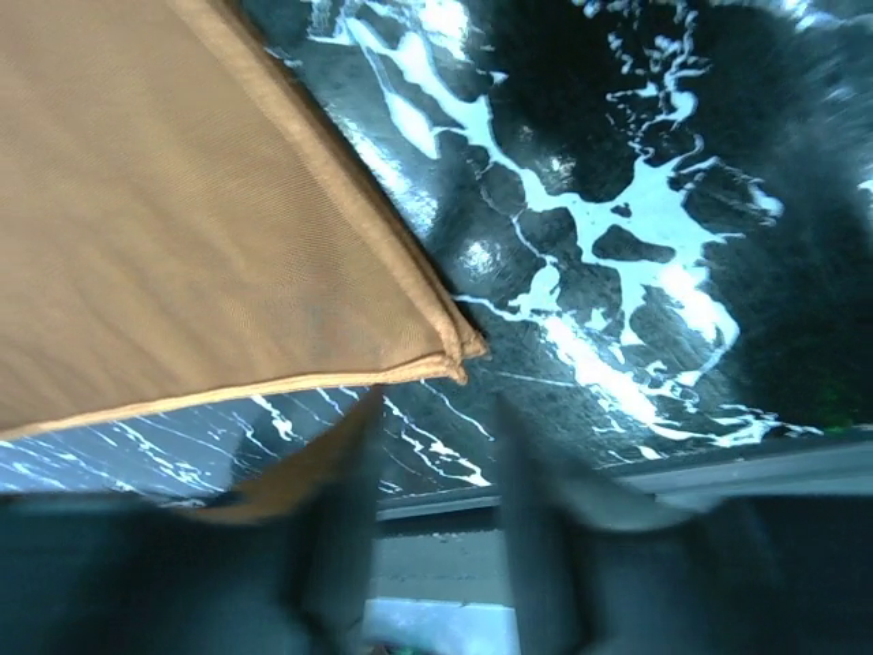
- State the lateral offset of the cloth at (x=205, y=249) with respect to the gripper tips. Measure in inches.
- 2.8 in left
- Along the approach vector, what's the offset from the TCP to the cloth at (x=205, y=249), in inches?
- 1.7 in
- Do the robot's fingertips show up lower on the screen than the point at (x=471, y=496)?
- no
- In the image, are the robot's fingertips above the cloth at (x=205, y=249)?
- no
